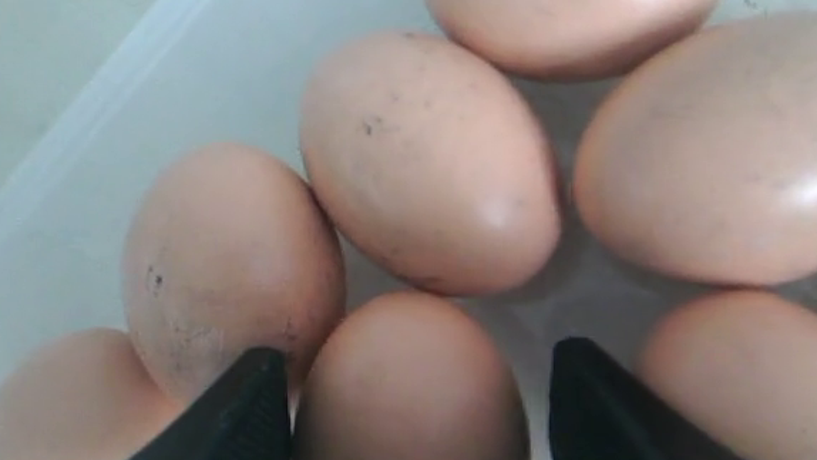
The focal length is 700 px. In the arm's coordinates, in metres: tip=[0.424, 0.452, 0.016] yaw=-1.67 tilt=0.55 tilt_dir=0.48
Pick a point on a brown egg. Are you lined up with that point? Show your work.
Brown egg: at (232, 255)
Going straight down, the gripper lands at: (418, 398)
Error right in the picture ≈ -0.032 m
Error up in the picture ≈ 0.023 m
Picture right, in the arm's axes = (cos(yaw), sin(yaw)) = (cos(-1.67), sin(-1.67)) = (-0.099, -0.995)
Picture up, in the arm's axes = (-sin(yaw), cos(yaw)) = (0.995, -0.099)
Move = error right · picture right + error up · picture up = -0.032 · (-0.099, -0.995) + 0.023 · (0.995, -0.099) = (0.026, 0.030) m
New position = tip + move = (0.424, 0.452) + (0.026, 0.030) = (0.450, 0.482) m
Length of the move = √(0.026² + 0.030²) = 0.040 m
Lined up (within 0.02 m)? 0.040 ≥ 0.02, so no
